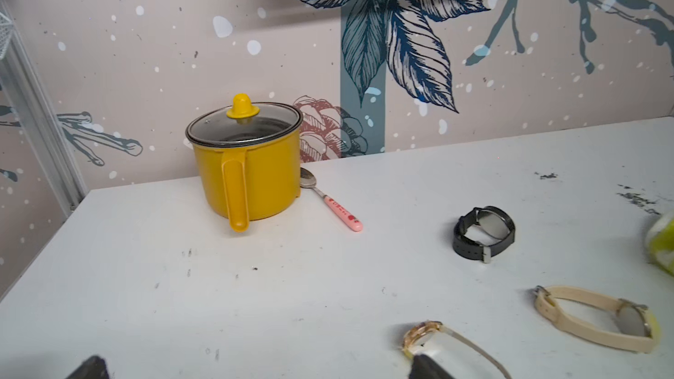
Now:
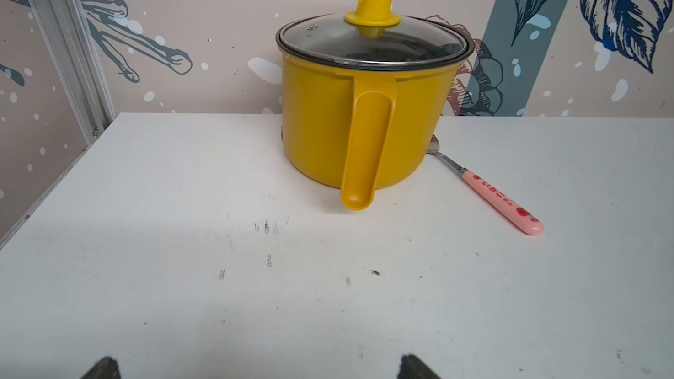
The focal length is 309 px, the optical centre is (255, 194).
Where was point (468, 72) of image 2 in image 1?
[338, 128]
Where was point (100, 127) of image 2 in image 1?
[76, 202]
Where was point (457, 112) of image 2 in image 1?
[339, 155]
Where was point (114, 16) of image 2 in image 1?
[82, 123]
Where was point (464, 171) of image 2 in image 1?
[325, 196]
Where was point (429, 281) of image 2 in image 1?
[287, 268]
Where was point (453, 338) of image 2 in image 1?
[293, 296]
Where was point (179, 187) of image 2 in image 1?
[132, 236]
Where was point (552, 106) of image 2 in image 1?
[402, 143]
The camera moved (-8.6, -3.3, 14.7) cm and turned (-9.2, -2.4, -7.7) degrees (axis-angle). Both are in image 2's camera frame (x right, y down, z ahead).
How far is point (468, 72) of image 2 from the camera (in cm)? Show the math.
Match in image 1: (338, 128)
Lens distortion: small, but non-square pixels can throw off triangulation
Depth ≈ 42.6 cm
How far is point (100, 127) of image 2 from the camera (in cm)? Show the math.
Match in image 1: (76, 202)
Lens distortion: small
Without the rotation = (76, 202) rotated by (9.2, 2.4, 7.7) degrees = (94, 130)
Shift in x = 94 - 100 = -6 px, too small to triangulate
Depth ≈ 48.3 cm
